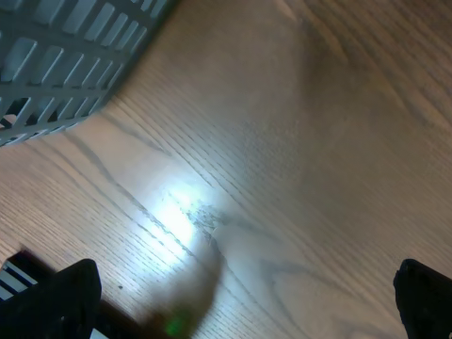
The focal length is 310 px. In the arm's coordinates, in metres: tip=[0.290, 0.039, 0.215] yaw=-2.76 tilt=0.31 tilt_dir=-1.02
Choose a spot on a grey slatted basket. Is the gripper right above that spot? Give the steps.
Grey slatted basket: at (40, 56)
Where the gripper would land: (255, 170)
Error right in the image ≈ -0.116 m
Error up in the image ≈ 0.084 m
Image right, in the arm's axes = (cos(yaw), sin(yaw)) = (cos(-2.76), sin(-2.76)) = (-0.928, -0.372)
Image up, in the arm's axes = (-sin(yaw), cos(yaw)) = (0.372, -0.928)
Move = error right × image right + error up × image up = -0.116 × (-0.928, -0.372) + 0.084 × (0.372, -0.928) = (0.139, -0.035) m
Goal = tip + move = (0.290, 0.039) + (0.139, -0.035) = (0.429, 0.004) m
Distance to move = √(0.139² + (-0.035)²) = 0.143 m
Lined up (within 0.02 m)? 0.143 ≥ 0.02, so no
